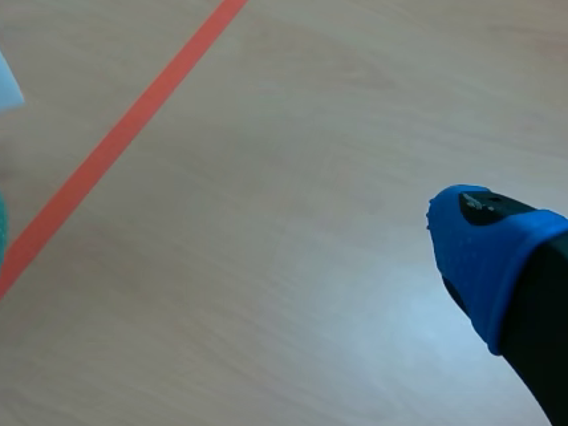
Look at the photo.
I want the one farther from the camera, the spot at (179, 193) or the spot at (438, 376).
Answer:
the spot at (179, 193)
Which one is deeper in the image, the spot at (321, 177) or the spot at (73, 390)?
Answer:
the spot at (321, 177)
depth from camera for the spot at (508, 5)
No need to be exact.
Answer:
482 millimetres
Checking: how far is the spot at (438, 376) from the spot at (523, 143)? No need to be exact.
Answer:
198 millimetres
the depth at the spot at (523, 143)? No need to be exact.
Answer:
403 millimetres
i need the depth for the spot at (105, 63)
No need to be exact.
Answer:
430 millimetres
Between the spot at (508, 5) and the spot at (179, 193), how far is it? No need to be exact.
Answer:
356 millimetres
